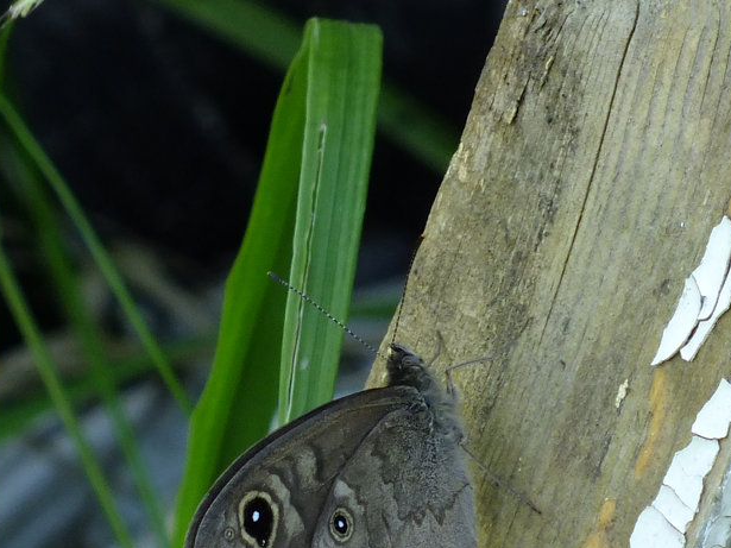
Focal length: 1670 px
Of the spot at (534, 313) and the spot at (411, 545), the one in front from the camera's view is the spot at (534, 313).
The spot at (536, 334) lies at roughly 14.5 centimetres from the camera.
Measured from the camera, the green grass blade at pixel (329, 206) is 15.8 centimetres away.
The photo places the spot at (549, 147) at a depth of 14.4 centimetres.
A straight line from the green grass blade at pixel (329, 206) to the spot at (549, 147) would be 2.4 centimetres long.
